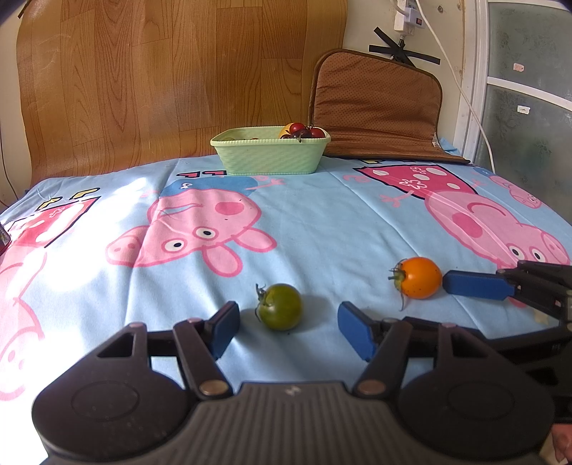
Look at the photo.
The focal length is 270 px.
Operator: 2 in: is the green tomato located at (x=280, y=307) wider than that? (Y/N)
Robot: N
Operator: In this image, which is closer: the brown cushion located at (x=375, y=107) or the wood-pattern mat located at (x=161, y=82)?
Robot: the wood-pattern mat
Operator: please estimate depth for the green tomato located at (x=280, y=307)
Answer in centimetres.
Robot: 14.4 cm
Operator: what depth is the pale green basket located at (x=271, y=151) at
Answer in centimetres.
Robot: 34.1 cm
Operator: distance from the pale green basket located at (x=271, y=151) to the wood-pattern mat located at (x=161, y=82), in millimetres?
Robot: 315 mm
